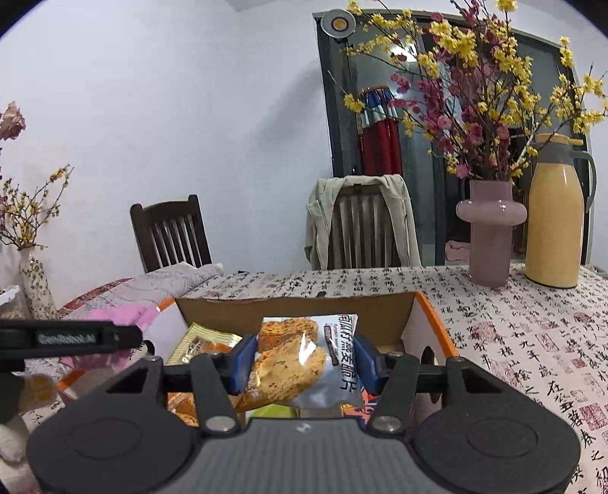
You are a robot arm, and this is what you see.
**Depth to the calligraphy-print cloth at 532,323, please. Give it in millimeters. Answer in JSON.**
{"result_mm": 313}

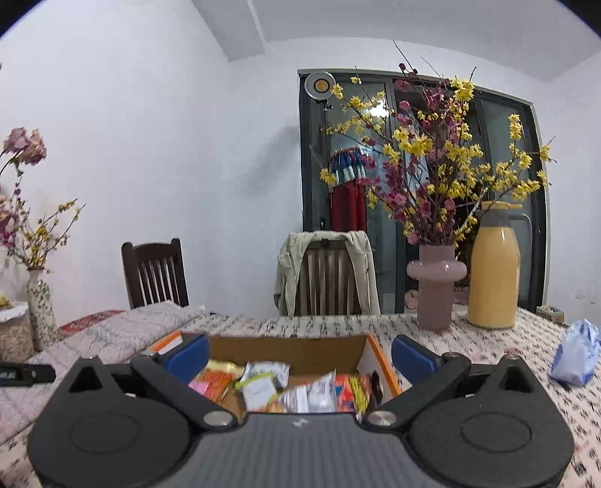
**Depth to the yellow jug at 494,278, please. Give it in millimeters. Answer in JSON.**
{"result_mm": 555}

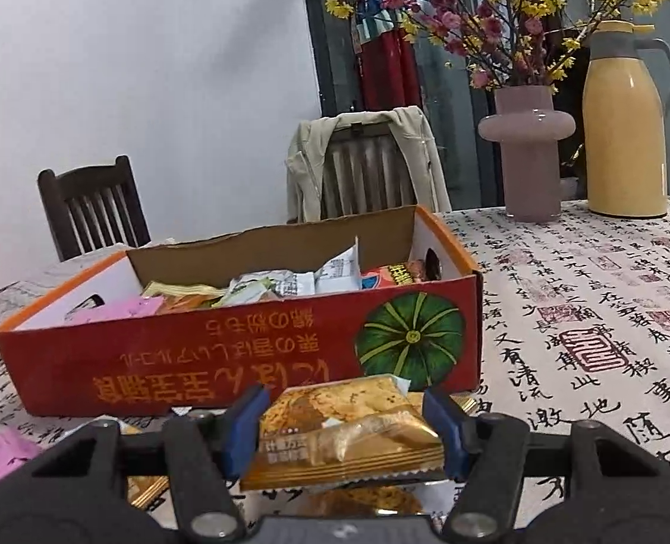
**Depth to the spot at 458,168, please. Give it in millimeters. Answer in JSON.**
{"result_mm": 2177}

